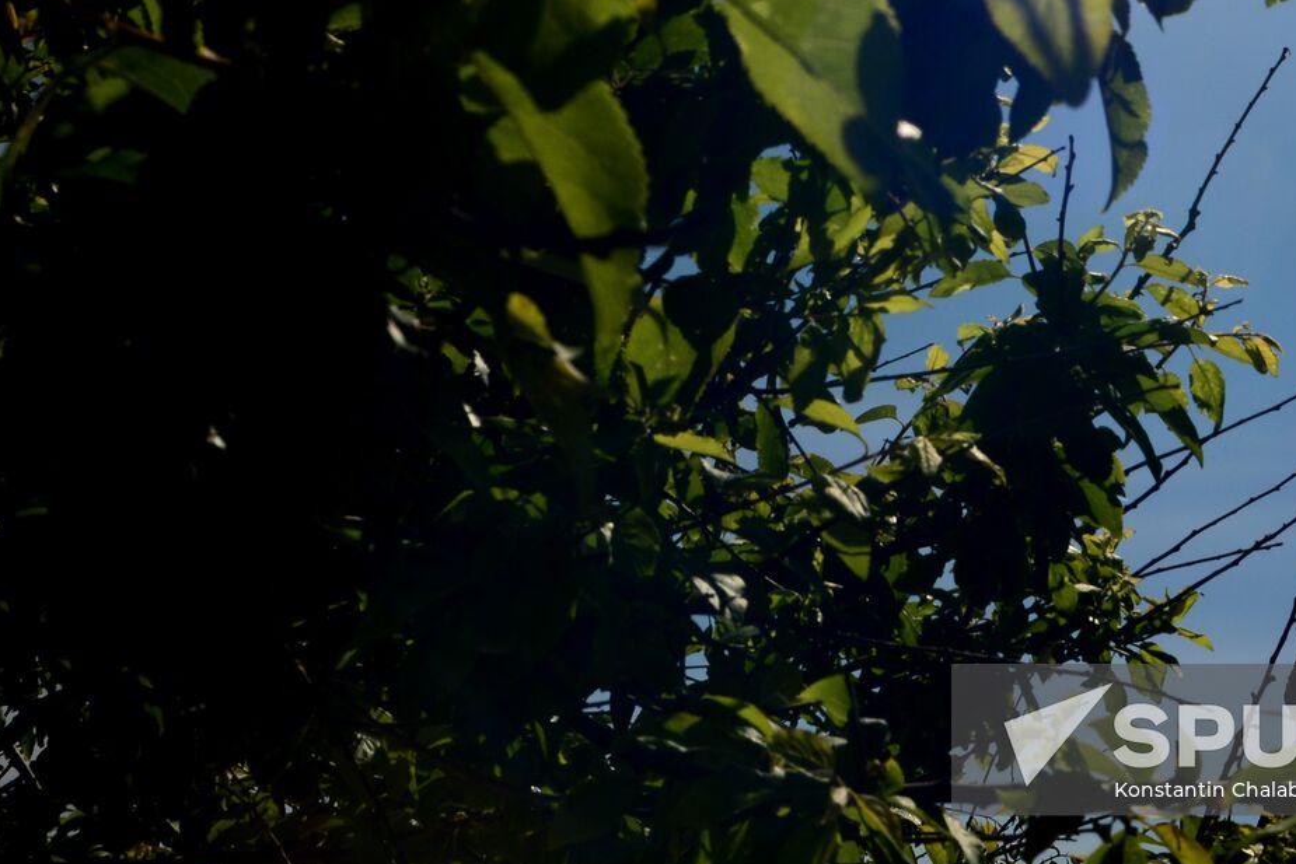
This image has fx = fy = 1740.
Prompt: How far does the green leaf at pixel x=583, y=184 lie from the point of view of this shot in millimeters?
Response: It's about 383 mm away.

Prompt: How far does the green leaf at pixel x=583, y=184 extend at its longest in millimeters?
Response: around 72 mm

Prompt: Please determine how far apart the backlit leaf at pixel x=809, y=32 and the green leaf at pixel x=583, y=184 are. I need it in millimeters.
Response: Looks like 60 mm.

